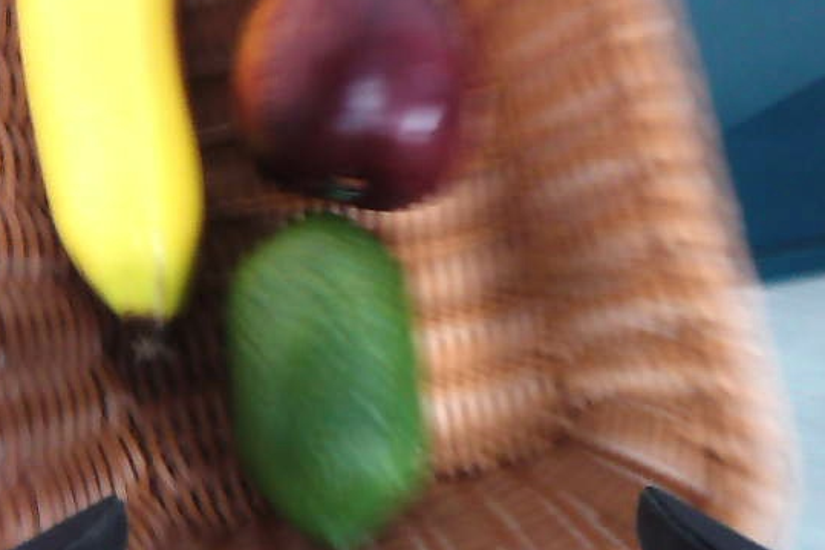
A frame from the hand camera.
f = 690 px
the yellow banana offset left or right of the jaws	left by 6.8cm
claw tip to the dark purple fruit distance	10.0cm
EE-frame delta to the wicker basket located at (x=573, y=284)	right by 5.4cm, up by 1.6cm, forward by 9.3cm
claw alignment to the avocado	left by 1.5cm, up by 0.6cm
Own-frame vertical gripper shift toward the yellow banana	up
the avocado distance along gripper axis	4.4cm
